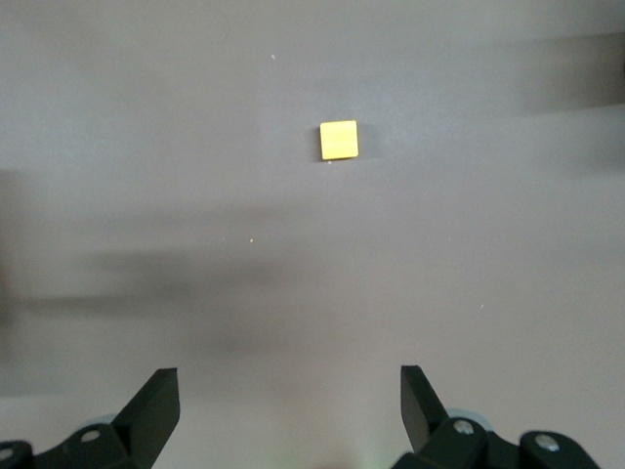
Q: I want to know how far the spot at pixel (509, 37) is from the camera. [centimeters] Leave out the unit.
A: 53.6
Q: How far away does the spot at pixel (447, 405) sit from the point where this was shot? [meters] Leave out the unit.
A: 0.655
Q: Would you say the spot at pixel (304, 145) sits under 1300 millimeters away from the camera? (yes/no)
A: yes
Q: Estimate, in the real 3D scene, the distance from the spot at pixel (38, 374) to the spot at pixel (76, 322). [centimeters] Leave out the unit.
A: 12.5
